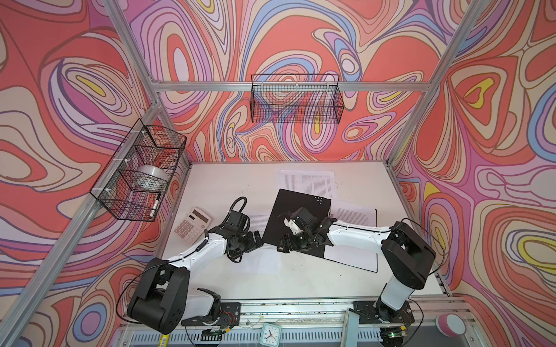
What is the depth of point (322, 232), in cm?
63.9
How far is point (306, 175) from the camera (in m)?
1.183
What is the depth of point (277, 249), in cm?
83.6
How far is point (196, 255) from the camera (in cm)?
51.3
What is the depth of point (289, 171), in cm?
120.8
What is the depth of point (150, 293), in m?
0.427
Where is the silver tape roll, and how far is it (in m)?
(154, 177), 0.708 m
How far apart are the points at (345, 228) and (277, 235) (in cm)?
40.8
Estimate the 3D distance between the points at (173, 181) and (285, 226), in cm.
67.4
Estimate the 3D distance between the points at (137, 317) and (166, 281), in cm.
7.6
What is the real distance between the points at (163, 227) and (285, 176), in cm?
65.9
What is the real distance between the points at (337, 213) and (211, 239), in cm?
62.8
